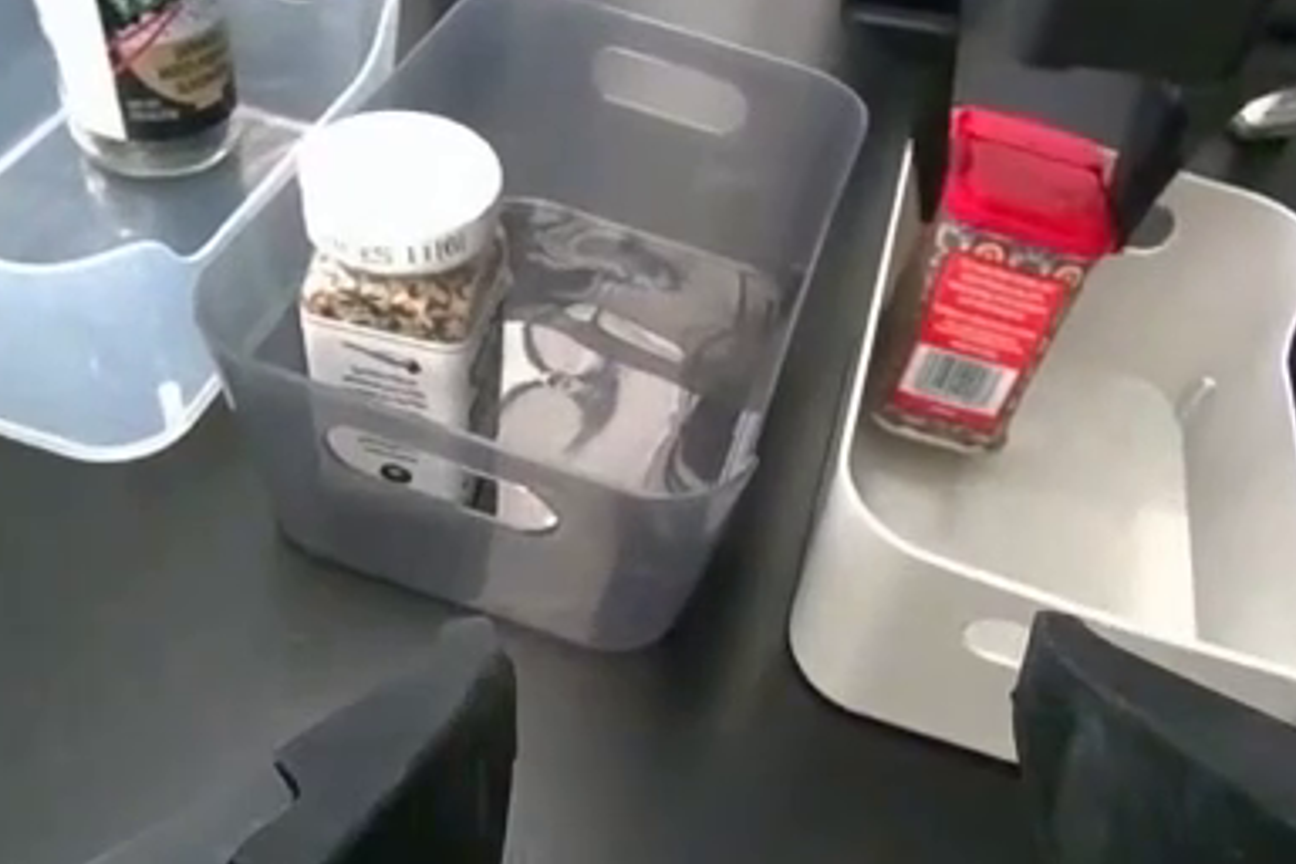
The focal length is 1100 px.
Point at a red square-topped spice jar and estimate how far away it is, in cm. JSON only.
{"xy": [1024, 234], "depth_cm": 29.5}
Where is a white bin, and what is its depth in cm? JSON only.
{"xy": [1135, 524], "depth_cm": 38.4}
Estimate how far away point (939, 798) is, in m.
0.307
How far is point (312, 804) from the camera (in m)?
0.068
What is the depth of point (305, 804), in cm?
6.8
